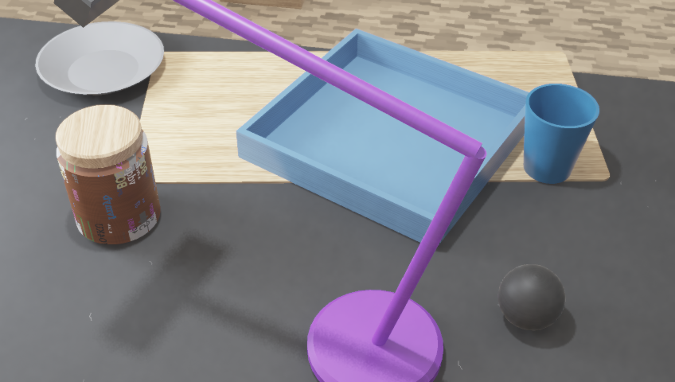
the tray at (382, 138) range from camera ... 92 cm
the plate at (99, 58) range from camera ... 102 cm
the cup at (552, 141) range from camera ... 82 cm
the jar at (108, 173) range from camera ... 74 cm
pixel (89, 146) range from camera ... 74 cm
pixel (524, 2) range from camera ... 267 cm
